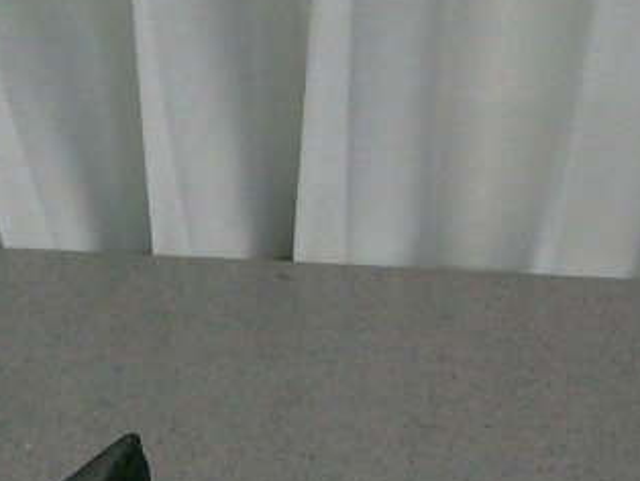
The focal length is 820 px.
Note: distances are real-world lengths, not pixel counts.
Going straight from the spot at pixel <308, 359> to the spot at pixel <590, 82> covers 0.291 m.
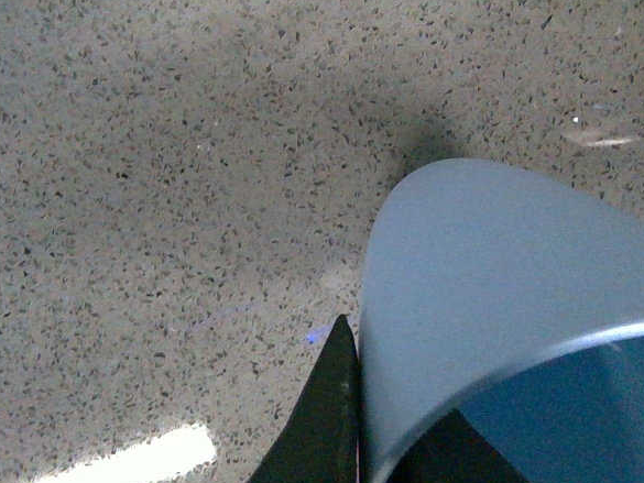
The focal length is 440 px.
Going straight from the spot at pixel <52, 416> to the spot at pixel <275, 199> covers 0.127 m.
